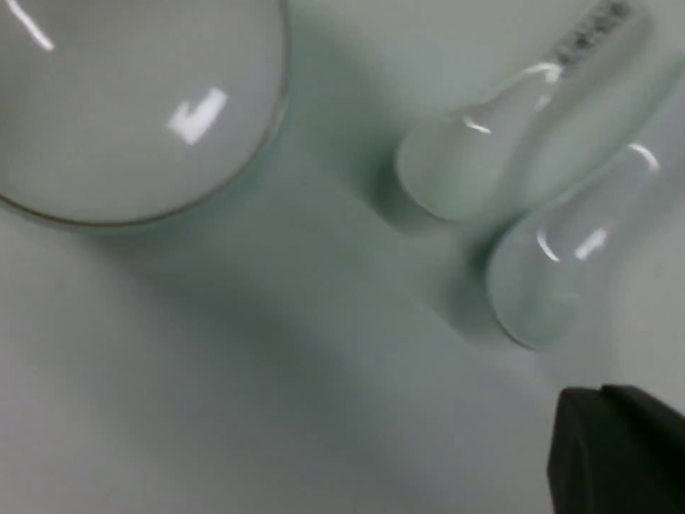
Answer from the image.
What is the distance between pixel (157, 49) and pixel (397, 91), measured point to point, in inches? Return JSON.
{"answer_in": 3.7}
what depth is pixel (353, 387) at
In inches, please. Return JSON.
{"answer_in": 10.0}
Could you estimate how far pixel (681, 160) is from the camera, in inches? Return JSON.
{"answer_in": 10.2}
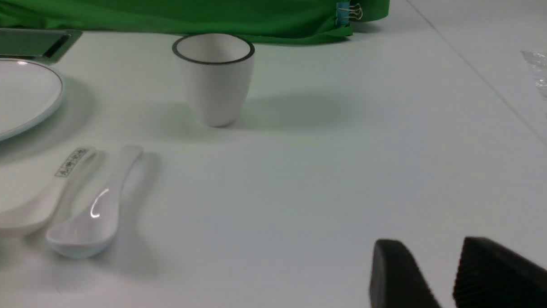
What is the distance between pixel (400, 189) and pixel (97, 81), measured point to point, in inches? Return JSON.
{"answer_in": 14.5}
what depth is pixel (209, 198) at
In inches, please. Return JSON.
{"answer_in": 13.5}
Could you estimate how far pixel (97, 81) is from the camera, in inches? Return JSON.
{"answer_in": 19.5}
